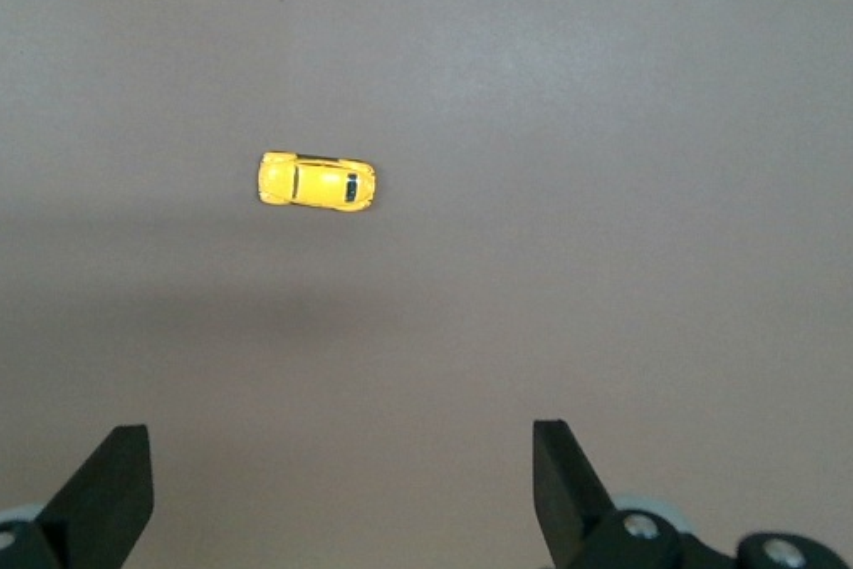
estimated width of the yellow beetle car near (x=306, y=180)	43 mm
true length of the yellow beetle car near (x=306, y=180)	104 mm
